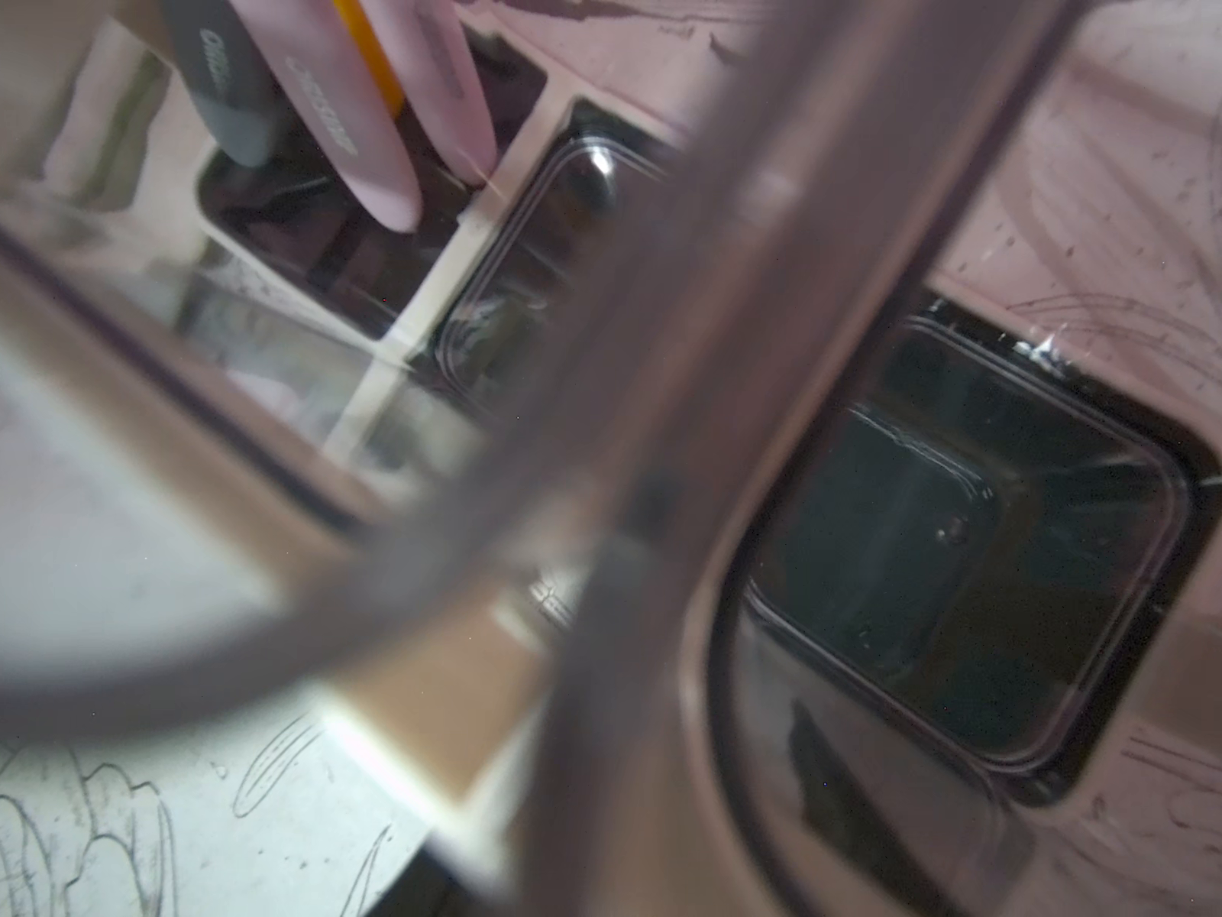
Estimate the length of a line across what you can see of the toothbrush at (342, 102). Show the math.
Actual span: about 1.8 cm
Endpoints: (306, 124), (374, 84)
Span in pixels = sqrt((374 - 306)^2 + (124 - 84)^2) = 79 px
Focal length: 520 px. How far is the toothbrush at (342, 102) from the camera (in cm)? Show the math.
Depth = focal length * actual span / span in pixels = 520 * 1.8 / 79 = 11.8 cm
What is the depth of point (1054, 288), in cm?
11.7
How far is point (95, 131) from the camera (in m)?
0.140
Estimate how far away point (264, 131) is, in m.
0.124
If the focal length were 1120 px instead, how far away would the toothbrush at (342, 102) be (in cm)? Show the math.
Depth = focal length * actual span / span in pixels = 1120 * 1.8 / 79 = 25.5 cm
